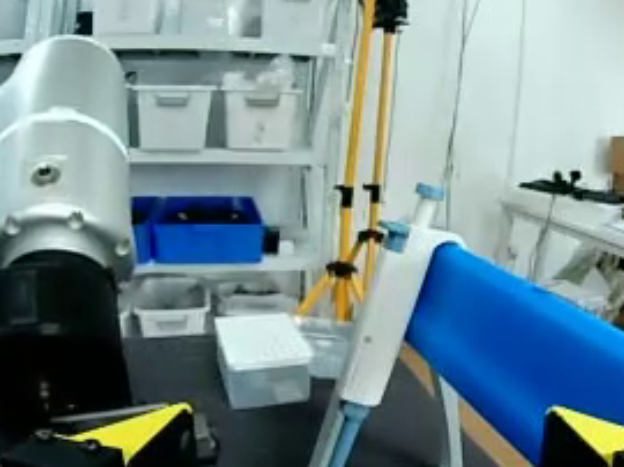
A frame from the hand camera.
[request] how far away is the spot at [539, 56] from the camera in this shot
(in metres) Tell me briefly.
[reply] Roughly 2.6 m.
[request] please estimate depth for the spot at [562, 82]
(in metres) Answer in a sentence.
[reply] The depth is 2.7 m.
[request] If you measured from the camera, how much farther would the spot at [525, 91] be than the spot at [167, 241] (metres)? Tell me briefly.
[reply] 0.9 m, approximately.
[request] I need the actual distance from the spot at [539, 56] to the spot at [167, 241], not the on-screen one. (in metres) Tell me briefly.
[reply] Best guess: 2.4 m.
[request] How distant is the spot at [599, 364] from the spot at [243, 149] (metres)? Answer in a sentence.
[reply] The distance is about 1.7 m.
